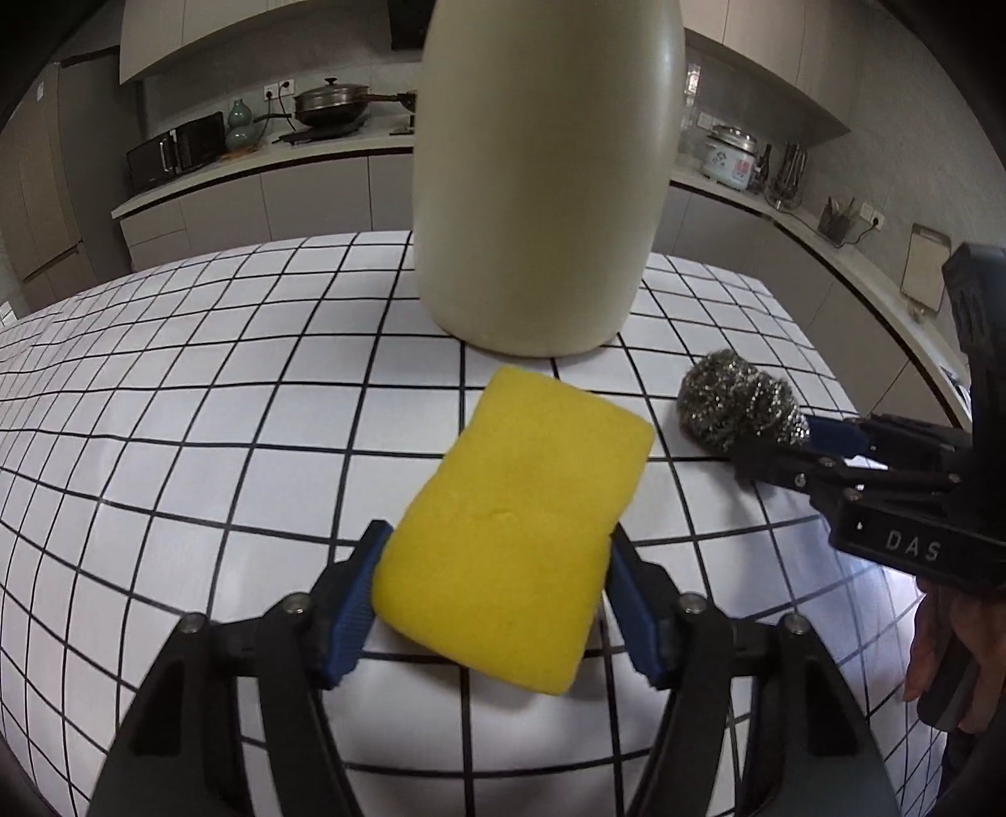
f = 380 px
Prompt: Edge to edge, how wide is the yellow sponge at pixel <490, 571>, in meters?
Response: 0.056

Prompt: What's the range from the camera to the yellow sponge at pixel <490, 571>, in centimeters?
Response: 9.3

